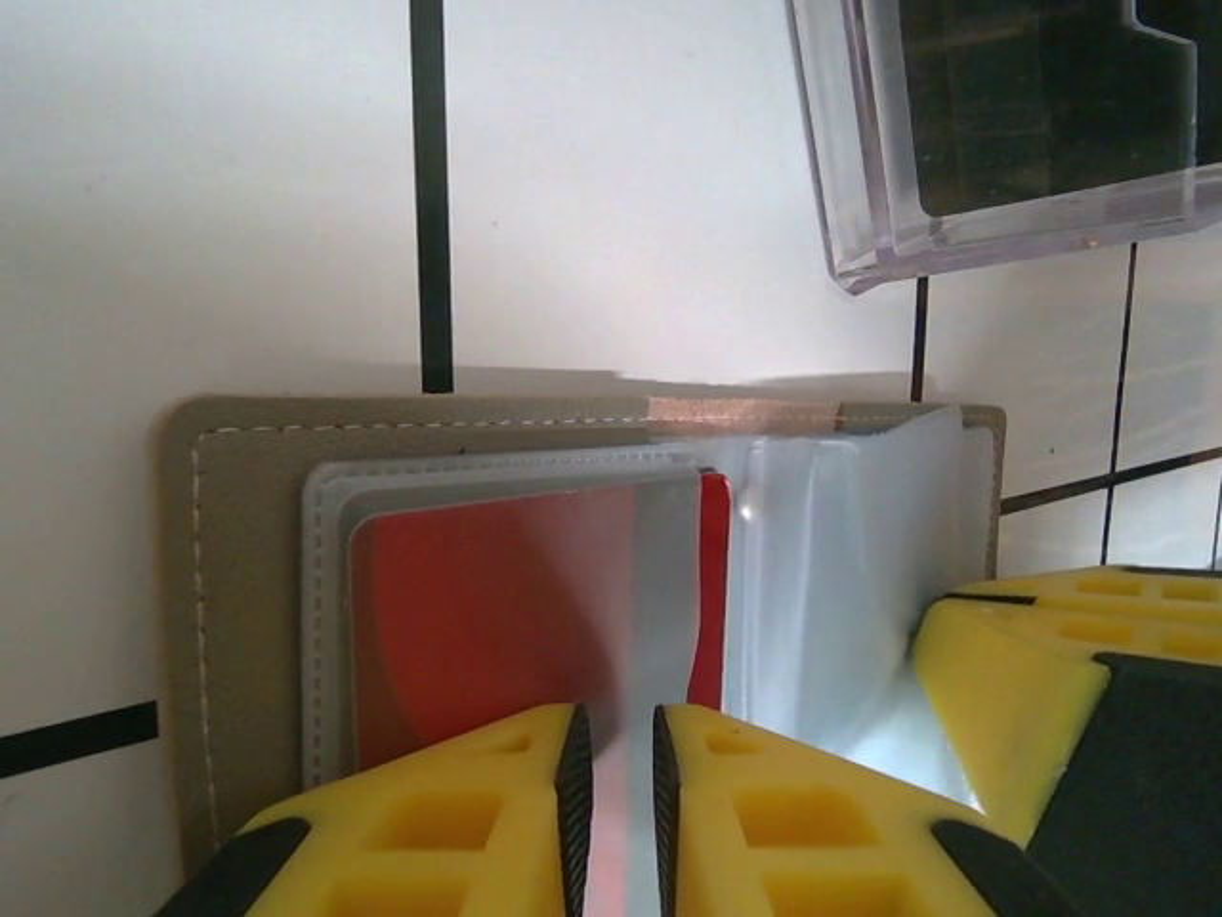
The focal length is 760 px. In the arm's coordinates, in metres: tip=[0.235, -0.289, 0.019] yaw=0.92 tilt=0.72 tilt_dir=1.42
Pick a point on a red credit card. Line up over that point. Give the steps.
Red credit card: at (499, 612)
Spot straight below the gripper: (595, 723)
Offset right in the image ≈ -0.013 m
Offset up in the image ≈ 0.018 m
Image right, in the arm's axes = (cos(yaw), sin(yaw)) = (cos(0.92), sin(0.92)) = (0.606, 0.796)
Image up, in the arm's axes = (-sin(yaw), cos(yaw)) = (-0.796, 0.606)
Move = offset right * image right + offset up * image up = -0.013 * (0.606, 0.796) + 0.018 * (-0.796, 0.606) = (-0.022, 0.001) m
Target = tip + move = (0.235, -0.289) + (-0.022, 0.001) = (0.213, -0.288) m
Length of the move = sqrt((-0.022)^2 + 0.001^2) = 0.022 m
Lined up before the move (within 0.02 m)? 0.022 >= 0.02, so no
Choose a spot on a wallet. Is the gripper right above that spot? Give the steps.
Wallet: at (258, 497)
Spot straight below the gripper: (595, 723)
Offset right in the image ≈ -0.037 m
Offset up in the image ≈ 0.034 m
Image right, in the arm's axes = (cos(yaw), sin(yaw)) = (cos(0.92), sin(0.92)) = (0.606, 0.796)
Image up, in the arm's axes = (-sin(yaw), cos(yaw)) = (-0.796, 0.606)
Move = offset right * image right + offset up * image up = -0.037 * (0.606, 0.796) + 0.034 * (-0.796, 0.606) = (-0.049, -0.009) m
Target = tip + move = (0.235, -0.289) + (-0.049, -0.009) = (0.186, -0.298) m
Length of the move = sqrt((-0.049)^2 + (-0.009)^2) = 0.050 m
Lined up (within 0.02 m)? 0.050 >= 0.02, so no
